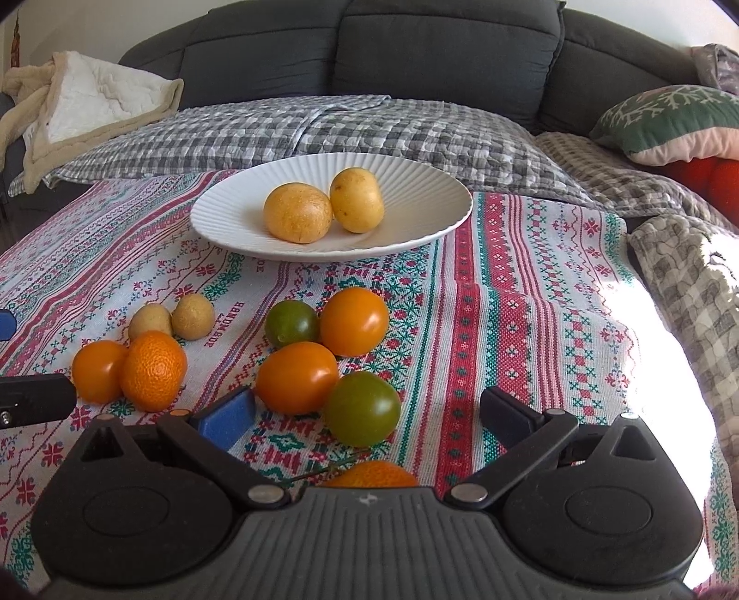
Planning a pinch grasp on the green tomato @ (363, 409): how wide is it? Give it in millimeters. approximately 28 mm
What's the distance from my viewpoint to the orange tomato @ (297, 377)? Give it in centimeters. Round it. approximately 13 cm
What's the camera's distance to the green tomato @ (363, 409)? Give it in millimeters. approximately 123 mm
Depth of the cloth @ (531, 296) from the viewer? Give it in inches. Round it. approximately 8 in
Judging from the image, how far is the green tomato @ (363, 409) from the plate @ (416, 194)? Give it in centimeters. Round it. approximately 21 cm
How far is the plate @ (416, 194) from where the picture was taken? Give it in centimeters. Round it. approximately 28 cm
